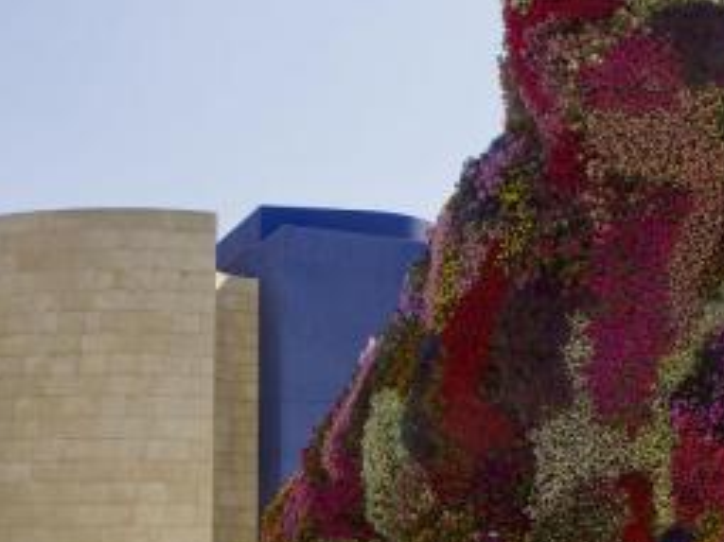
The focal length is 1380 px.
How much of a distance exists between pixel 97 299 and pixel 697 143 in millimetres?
26939

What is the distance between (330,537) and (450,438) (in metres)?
2.27

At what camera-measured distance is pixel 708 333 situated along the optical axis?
11.4m

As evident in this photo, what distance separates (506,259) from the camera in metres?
11.9

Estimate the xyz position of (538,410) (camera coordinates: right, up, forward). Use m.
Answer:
(1.49, -1.18, 11.58)

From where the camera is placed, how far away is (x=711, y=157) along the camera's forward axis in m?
11.3

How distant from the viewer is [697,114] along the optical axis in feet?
36.8

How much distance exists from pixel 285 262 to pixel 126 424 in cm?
808

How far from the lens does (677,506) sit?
37.1 ft

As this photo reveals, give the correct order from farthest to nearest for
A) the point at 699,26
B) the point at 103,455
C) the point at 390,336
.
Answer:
the point at 103,455, the point at 390,336, the point at 699,26

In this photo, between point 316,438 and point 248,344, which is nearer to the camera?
point 316,438

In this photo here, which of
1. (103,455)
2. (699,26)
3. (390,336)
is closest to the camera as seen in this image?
(699,26)

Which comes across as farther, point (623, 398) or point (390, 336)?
point (390, 336)

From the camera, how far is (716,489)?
11272 millimetres

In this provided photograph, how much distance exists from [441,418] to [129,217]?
26.2 meters

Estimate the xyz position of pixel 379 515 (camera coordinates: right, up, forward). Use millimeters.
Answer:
(158, -2273, 12710)

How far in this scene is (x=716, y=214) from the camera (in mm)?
11406

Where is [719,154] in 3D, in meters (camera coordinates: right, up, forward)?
(2.92, 0.94, 11.30)

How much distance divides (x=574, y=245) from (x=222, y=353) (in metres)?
29.3

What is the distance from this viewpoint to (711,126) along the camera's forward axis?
11229mm

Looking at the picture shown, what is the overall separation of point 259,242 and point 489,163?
1209 inches

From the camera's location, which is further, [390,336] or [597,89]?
[390,336]

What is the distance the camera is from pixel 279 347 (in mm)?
40403
